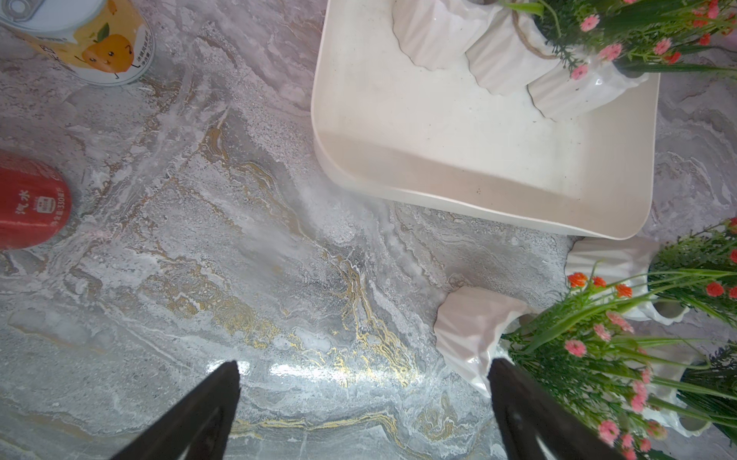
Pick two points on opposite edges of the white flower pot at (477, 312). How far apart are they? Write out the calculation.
Actual span ~ 8.3 cm
Edge pixels: (455, 371), (493, 292)
Span in the image = sqrt((493 - 455)**2 + (371 - 292)**2) = 88 px
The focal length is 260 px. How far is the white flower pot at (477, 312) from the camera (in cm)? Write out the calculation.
Distance from the camera = focal length * actual span / span in the image = 260 * 8.3 / 88 = 24.5 cm
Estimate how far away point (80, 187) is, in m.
0.209
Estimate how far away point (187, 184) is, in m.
0.229
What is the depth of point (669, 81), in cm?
40.8
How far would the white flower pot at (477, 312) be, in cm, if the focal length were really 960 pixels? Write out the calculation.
Distance from the camera = focal length * actual span / span in the image = 960 * 8.3 / 88 = 90.5 cm
